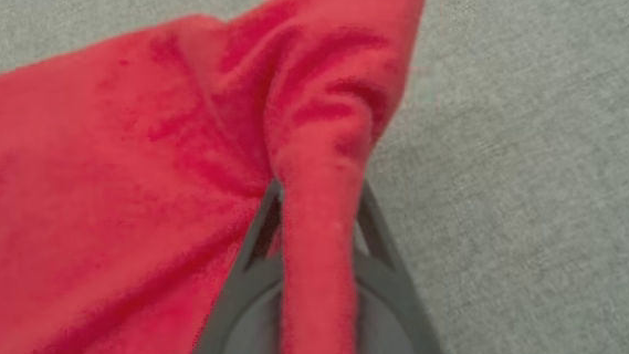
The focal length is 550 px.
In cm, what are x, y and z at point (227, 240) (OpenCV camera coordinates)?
(-2.1, 1.5, 13.1)

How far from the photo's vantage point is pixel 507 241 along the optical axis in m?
0.140

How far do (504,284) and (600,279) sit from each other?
2.2 centimetres

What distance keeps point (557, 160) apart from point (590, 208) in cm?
1.6

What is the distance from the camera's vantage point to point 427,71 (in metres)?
0.174

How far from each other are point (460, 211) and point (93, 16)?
0.562 ft

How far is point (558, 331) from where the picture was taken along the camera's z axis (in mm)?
126

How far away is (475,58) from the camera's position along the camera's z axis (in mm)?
174

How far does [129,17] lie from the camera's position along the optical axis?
21.7 cm

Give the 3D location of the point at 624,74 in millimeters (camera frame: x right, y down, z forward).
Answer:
(90, -30, 159)

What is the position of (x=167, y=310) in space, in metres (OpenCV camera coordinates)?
(-0.035, 0.031, 0.129)

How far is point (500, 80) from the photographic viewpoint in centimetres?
16.7

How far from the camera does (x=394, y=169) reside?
0.516ft

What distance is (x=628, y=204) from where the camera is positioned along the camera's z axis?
0.454 ft

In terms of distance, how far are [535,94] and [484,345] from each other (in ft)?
0.250

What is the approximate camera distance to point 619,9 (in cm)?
17.2
